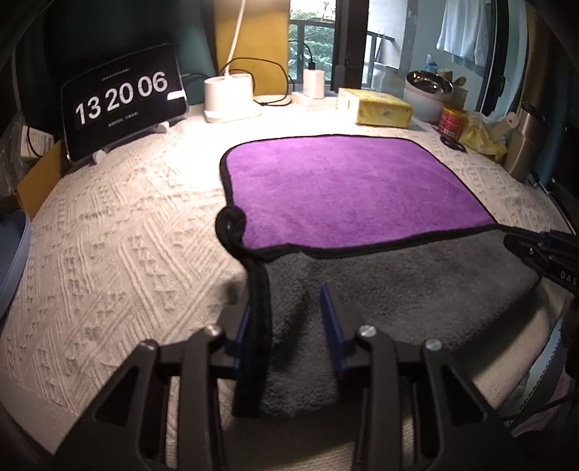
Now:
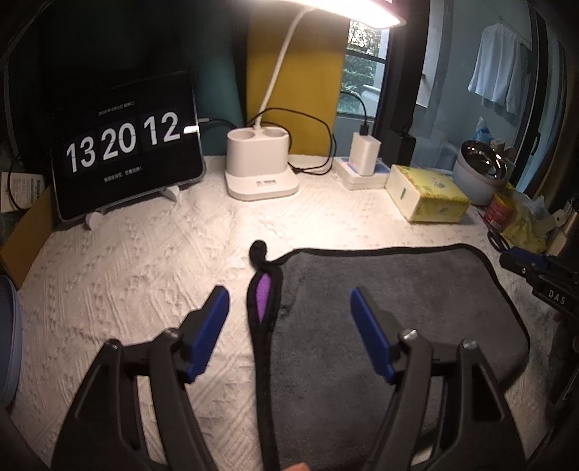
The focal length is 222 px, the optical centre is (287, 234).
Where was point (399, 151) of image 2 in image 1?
[344, 77]
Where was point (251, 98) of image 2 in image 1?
[220, 54]
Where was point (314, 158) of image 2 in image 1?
[277, 96]
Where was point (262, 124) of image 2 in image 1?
[231, 71]
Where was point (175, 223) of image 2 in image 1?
[167, 141]
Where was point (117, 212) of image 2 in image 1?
[119, 148]
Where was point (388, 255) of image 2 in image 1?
[332, 135]
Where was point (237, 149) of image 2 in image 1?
[212, 89]
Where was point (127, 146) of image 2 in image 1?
[126, 98]
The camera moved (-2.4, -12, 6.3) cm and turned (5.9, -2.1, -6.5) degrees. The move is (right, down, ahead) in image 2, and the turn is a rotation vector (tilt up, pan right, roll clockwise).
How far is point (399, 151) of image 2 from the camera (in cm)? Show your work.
In image 1: (344, 77)
Lens distortion: too large to triangulate
Depth ~ 32.0 cm
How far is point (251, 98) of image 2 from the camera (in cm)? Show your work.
In image 1: (220, 54)
Lens distortion: too large to triangulate
Depth ~ 28.9 cm
